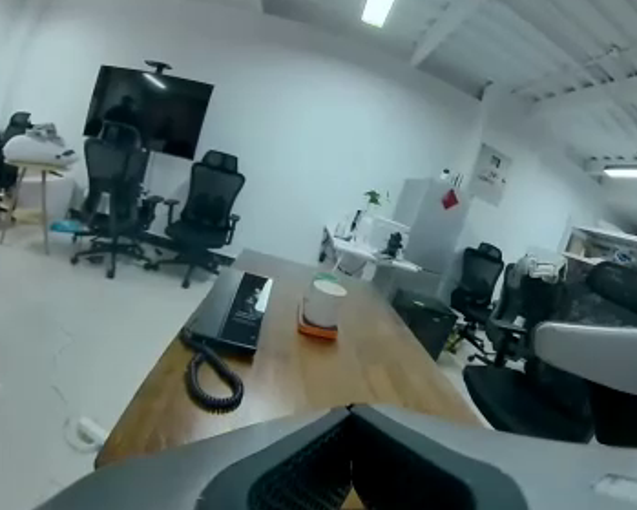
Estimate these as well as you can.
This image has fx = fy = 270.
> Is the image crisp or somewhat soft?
Somewhat soft and blurry
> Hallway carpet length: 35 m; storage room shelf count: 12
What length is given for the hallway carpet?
35 m
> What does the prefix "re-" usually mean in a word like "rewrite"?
It usually means to do something again.
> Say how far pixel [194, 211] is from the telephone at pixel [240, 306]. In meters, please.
2.15
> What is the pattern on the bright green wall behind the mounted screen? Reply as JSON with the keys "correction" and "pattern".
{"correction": "The wall is white, not bright green", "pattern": "plain"}
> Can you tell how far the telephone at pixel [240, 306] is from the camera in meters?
0.52
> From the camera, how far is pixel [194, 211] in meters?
2.38
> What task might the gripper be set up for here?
Possibly handling items on the desk
